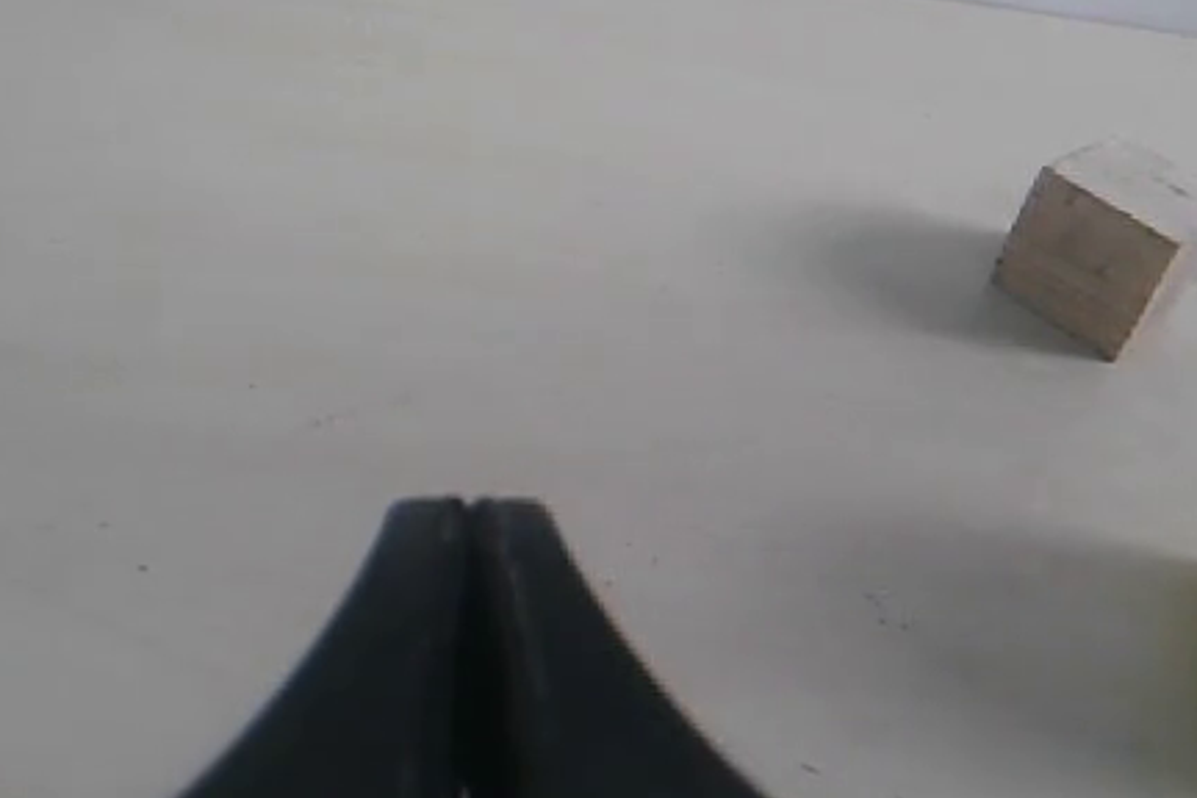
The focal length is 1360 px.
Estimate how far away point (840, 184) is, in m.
0.525
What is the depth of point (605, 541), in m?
0.358
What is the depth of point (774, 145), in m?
0.541
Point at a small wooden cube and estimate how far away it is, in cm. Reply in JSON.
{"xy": [1109, 242], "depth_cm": 44.5}
